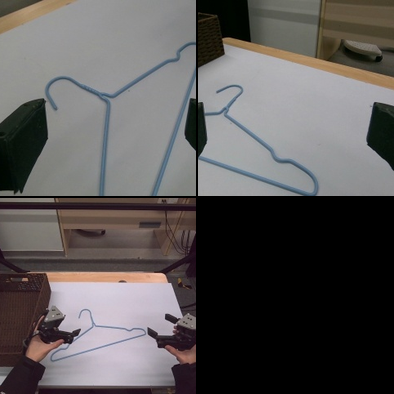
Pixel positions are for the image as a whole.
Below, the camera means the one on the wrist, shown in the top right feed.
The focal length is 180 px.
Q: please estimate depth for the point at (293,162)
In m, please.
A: The point at (293,162) sits about 0.262 meters away.
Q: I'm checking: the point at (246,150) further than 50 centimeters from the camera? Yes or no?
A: no
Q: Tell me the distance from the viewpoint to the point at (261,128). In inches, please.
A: Around 12.2 inches.
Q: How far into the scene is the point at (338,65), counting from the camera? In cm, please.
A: 52.7 centimeters, roughly.
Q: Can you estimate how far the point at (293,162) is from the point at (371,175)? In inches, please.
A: Somewhere around 4.1 inches.
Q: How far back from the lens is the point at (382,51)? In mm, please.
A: Close to 1942 millimeters.
